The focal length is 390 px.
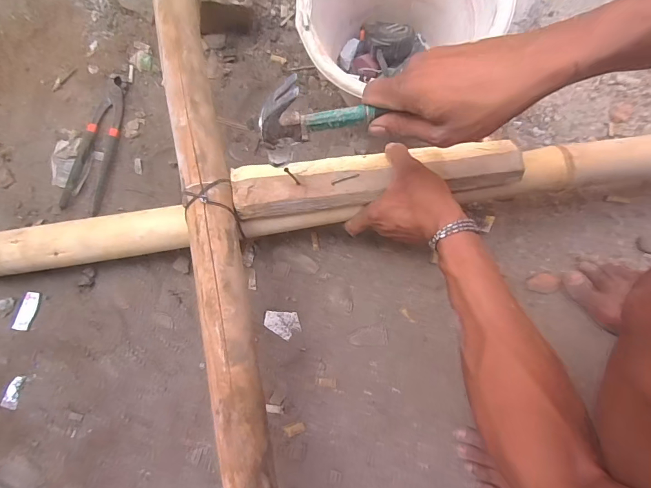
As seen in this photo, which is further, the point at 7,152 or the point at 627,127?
the point at 627,127

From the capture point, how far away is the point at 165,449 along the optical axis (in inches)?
18.00

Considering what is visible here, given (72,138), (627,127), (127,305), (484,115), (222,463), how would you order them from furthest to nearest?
(627,127) > (72,138) > (127,305) > (222,463) > (484,115)

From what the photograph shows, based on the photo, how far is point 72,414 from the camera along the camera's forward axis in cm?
45.0

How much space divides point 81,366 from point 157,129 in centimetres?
35.1

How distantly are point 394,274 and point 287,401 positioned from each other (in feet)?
0.727

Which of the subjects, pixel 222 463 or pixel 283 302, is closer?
pixel 222 463

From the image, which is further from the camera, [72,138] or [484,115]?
[72,138]

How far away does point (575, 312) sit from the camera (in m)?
0.549

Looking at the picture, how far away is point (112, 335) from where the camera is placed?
1.578 ft

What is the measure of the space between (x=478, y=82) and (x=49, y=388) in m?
0.568

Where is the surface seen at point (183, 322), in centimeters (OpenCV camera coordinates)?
(-19.1, 10.5, 49.9)

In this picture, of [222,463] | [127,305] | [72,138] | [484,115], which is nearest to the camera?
[484,115]

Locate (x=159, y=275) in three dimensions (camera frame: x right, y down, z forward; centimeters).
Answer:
(-22.8, 4.3, 51.0)

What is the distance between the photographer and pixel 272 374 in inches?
19.56

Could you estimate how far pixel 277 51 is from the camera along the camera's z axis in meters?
0.632

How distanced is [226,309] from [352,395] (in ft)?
0.716

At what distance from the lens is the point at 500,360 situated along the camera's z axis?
1.084 feet

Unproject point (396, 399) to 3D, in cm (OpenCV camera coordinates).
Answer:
(8.9, 19.9, 50.7)

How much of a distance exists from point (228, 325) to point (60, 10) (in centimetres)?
60.1

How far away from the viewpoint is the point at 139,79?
1.911ft

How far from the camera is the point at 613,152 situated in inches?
19.58

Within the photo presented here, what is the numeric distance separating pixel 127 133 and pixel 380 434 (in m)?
0.550
